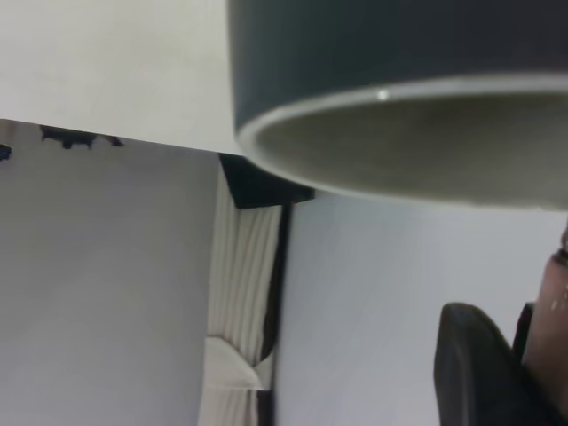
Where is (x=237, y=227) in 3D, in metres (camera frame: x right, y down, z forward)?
(-0.130, 0.020, 1.341)

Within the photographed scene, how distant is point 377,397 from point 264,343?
46.7 centimetres

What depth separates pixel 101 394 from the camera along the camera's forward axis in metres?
1.406

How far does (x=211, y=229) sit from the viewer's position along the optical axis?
1505mm

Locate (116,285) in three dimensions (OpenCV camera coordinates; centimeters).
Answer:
(-45.3, 17.3, 142.9)

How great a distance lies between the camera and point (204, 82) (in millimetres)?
409

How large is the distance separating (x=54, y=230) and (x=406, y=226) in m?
0.977

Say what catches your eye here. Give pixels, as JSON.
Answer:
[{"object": "pink handle", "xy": [556, 306]}]

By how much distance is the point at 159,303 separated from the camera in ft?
4.784

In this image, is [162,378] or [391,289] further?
[162,378]

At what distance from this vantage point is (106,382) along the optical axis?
141.1cm

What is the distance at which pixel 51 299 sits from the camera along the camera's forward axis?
138.3cm

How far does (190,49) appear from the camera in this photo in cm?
34.7

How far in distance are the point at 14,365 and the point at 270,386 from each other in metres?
0.651

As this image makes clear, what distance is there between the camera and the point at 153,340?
1.450 meters

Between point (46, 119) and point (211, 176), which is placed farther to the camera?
point (211, 176)

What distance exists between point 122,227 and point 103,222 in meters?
0.050

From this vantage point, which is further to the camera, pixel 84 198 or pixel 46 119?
pixel 84 198
